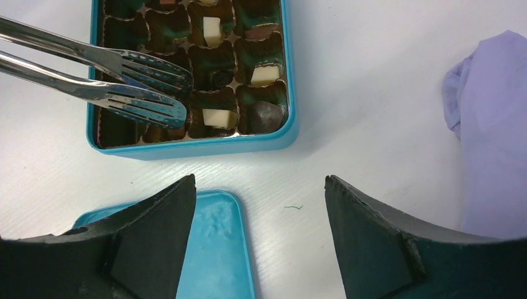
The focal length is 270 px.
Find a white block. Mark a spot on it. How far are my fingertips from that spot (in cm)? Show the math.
Where the fingertips would meet: at (259, 180), depth ≈ 15.0 cm
White block: at (213, 33), depth ≈ 24.8 cm
Ahead = object depth - fingertip depth = 24.8 - 15.0 = 9.8 cm
Right of the fingertips ≈ -4.4 cm
Down from the fingertips ≈ -12.5 cm
Straight-line distance = √(ahead² + right² + down²) = √(9.8² + (-4.4)² + (-12.5)²) = 16.5 cm
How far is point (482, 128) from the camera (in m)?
0.16
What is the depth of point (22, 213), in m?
0.30
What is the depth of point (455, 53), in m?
0.24
